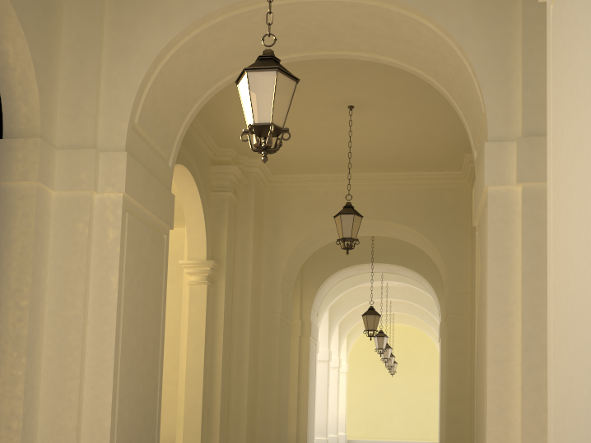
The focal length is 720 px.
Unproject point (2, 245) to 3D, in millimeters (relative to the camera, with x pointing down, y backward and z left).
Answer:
(241, -7114, 2840)

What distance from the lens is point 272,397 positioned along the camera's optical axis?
15.1 m

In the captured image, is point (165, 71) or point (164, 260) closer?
point (165, 71)

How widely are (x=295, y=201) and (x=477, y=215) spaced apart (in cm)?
858

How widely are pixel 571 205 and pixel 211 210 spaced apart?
1181 cm

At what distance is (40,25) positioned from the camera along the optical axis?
751 centimetres

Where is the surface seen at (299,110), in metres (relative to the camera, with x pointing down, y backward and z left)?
(-1.87, -12.90, -0.07)

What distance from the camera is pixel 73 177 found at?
747 cm

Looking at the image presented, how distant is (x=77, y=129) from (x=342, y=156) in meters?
7.98

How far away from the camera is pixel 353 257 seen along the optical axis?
66.3ft

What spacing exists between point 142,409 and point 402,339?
34680 millimetres

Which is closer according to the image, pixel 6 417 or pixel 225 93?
pixel 6 417

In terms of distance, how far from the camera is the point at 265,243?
52.6 ft

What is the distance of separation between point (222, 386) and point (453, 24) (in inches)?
339

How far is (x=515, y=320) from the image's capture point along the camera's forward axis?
21.4 ft

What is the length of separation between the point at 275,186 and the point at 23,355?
991 cm

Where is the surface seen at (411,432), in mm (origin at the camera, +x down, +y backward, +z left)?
(11956, -39652, -6599)

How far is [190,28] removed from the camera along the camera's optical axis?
7.90 meters

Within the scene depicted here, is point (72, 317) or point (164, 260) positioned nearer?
point (72, 317)

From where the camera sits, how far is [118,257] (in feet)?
24.0

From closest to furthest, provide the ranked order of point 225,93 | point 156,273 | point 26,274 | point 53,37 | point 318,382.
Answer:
point 26,274
point 53,37
point 156,273
point 225,93
point 318,382

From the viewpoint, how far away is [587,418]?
259 cm

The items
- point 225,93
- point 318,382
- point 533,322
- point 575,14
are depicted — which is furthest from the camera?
point 318,382
